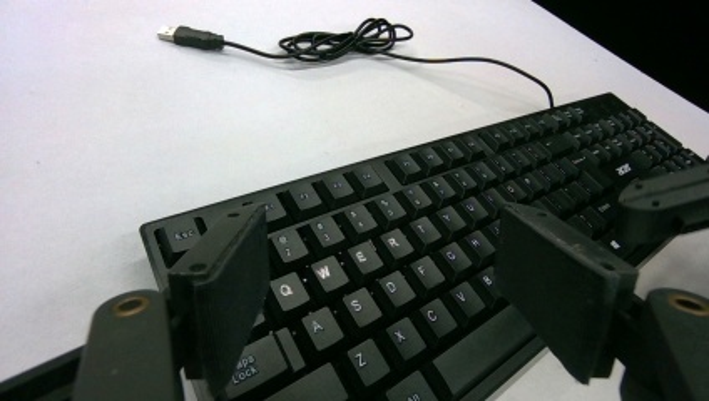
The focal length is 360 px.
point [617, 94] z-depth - 16.2 in
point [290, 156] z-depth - 8.8 in
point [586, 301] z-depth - 2.6 in
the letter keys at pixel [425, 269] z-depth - 6.6 in
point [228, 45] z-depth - 10.8 in
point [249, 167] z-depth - 8.2 in
